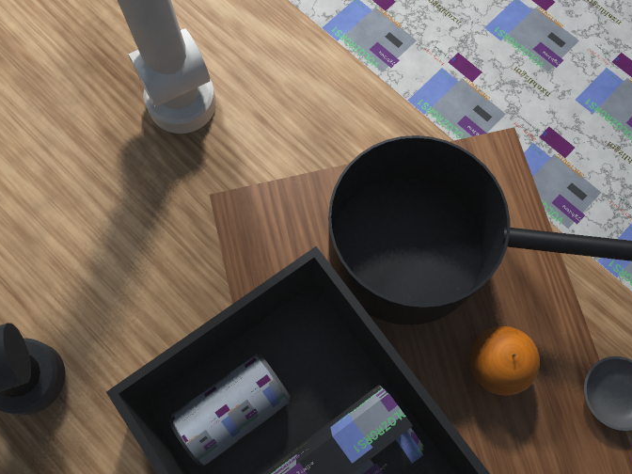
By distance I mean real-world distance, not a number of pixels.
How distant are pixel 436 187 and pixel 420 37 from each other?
1.071 m

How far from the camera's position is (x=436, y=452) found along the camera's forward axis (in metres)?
0.795

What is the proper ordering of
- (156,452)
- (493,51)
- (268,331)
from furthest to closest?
(493,51)
(268,331)
(156,452)

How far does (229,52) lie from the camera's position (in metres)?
0.960

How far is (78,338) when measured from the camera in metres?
0.837

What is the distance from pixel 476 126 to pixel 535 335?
1.022m

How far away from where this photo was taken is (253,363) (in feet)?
2.523

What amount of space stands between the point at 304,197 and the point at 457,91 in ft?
3.397

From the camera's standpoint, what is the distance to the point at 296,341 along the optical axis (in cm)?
83.4

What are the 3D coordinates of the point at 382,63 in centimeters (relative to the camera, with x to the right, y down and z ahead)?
(17.4, -45.5, 182.5)

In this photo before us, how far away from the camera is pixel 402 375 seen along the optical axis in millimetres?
712

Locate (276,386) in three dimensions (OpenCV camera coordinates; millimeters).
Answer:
(-42, 161, 755)

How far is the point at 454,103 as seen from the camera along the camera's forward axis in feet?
5.871

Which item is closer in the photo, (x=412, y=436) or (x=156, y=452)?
(x=156, y=452)

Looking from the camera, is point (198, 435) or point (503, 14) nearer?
point (198, 435)

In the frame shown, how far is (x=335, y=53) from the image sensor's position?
961mm

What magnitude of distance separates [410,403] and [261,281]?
0.232 meters
